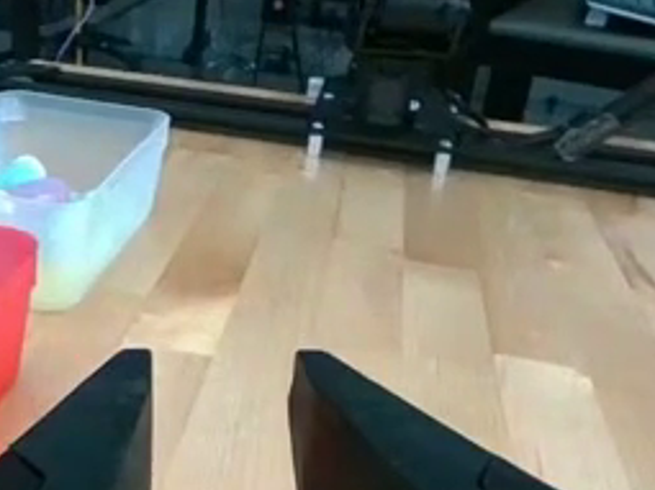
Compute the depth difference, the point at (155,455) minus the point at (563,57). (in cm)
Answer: -81.5
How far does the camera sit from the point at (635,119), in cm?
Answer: 77.8
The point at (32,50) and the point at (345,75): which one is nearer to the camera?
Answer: point at (345,75)
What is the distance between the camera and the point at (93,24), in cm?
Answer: 290.4
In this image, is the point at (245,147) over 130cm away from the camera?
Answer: nope
